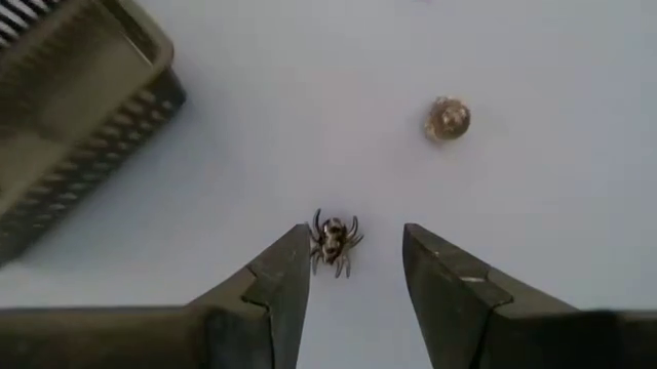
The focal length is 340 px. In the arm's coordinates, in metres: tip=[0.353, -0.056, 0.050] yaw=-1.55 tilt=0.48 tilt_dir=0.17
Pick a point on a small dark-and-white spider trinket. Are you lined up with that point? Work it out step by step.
Small dark-and-white spider trinket: pixel (333, 241)
Going straight down, the gripper lands at: (355, 235)
Error right in the image ≈ -0.011 m
Error up in the image ≈ -0.003 m
Image right, in the arm's axes = (cos(yaw), sin(yaw)) = (cos(-1.55), sin(-1.55)) = (0.021, -1.000)
Image up, in the arm's axes = (-sin(yaw), cos(yaw)) = (1.000, 0.021)
Move = error right × image right + error up × image up = -0.011 × (0.021, -1.000) + (-0.003) × (1.000, 0.021) = (-0.003, 0.011) m
New position = tip + move = (0.353, -0.056) + (-0.003, 0.011) = (0.350, -0.045) m
Distance to move = √((-0.003)² + 0.011²) = 0.011 m
Lined up (within 0.02 m)? 0.011 < 0.02, so yes
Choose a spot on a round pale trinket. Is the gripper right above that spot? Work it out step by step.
Round pale trinket: pixel (448, 119)
Going straight down, the gripper lands at: (355, 235)
Error right in the image ≈ 0.043 m
Error up in the image ≈ 0.054 m
Image right, in the arm's axes = (cos(yaw), sin(yaw)) = (cos(-1.55), sin(-1.55)) = (0.021, -1.000)
Image up, in the arm's axes = (-sin(yaw), cos(yaw)) = (1.000, 0.021)
Move = error right × image right + error up × image up = 0.043 × (0.021, -1.000) + 0.054 × (1.000, 0.021) = (0.055, -0.042) m
New position = tip + move = (0.353, -0.056) + (0.055, -0.042) = (0.408, -0.098) m
Distance to move = √(0.055² + (-0.042)²) = 0.069 m
Lined up (within 0.02 m)? 0.069 ≥ 0.02, so no
